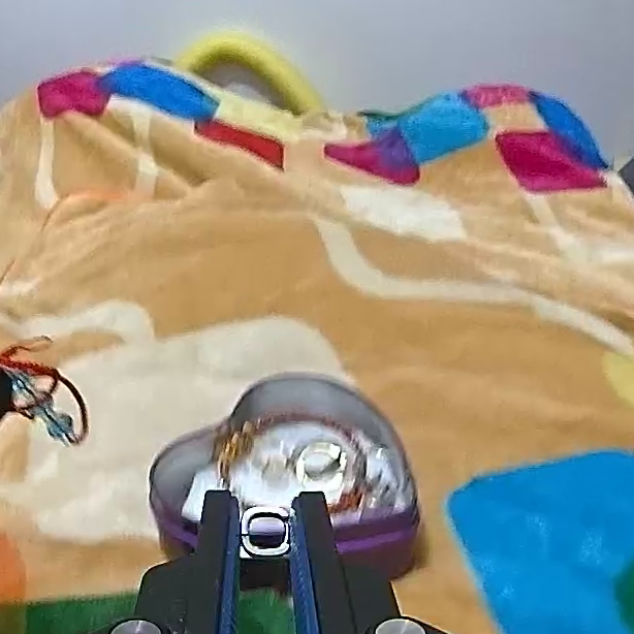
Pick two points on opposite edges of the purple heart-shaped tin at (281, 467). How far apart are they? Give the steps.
Physical size ≈ 9.8 cm
Endpoints: (162, 451), (415, 485)
Size in the image = √((415 − 162)² + (485 − 451)²) = 255 px
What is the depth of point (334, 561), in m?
0.096
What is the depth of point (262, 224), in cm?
41.0
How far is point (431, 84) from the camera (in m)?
1.354
